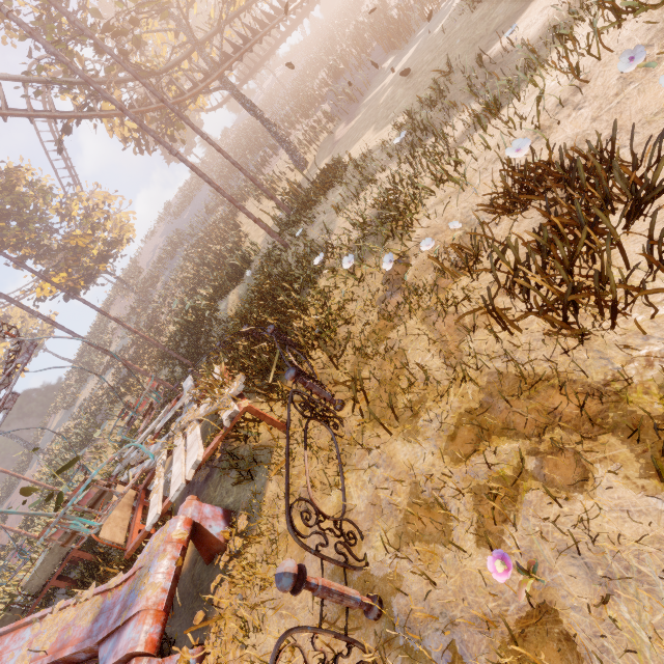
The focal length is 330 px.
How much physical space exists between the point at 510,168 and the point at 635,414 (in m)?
3.05

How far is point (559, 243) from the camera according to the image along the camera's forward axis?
7.35 ft

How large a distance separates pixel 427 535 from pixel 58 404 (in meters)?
62.8

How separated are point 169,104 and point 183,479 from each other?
10.7 m

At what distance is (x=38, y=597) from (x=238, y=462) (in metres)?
7.14

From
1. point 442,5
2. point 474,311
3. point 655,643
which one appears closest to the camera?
point 655,643

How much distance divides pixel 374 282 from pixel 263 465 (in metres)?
3.05

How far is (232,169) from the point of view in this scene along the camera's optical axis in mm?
41344

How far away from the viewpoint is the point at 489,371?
8.48ft

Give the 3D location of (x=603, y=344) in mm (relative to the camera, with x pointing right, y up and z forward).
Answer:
(1654, -79, 2023)

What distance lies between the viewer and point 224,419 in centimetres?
439

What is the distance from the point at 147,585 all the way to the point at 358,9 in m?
47.9

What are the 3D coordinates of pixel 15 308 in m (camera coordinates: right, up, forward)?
(-46.69, 3.44, 48.91)

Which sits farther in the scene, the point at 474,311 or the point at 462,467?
the point at 474,311

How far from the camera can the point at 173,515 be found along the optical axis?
18.5ft

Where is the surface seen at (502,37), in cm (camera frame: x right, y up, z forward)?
(349, 601, 679)

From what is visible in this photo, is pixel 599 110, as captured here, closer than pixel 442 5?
Yes

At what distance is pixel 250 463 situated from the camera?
14.8 feet

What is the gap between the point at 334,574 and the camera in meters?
2.58

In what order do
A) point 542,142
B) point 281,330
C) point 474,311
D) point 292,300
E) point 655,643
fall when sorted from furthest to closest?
point 292,300
point 281,330
point 542,142
point 474,311
point 655,643

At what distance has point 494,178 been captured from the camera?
4.18 metres

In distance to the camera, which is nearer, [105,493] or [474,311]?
[474,311]

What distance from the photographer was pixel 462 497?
2.05 meters
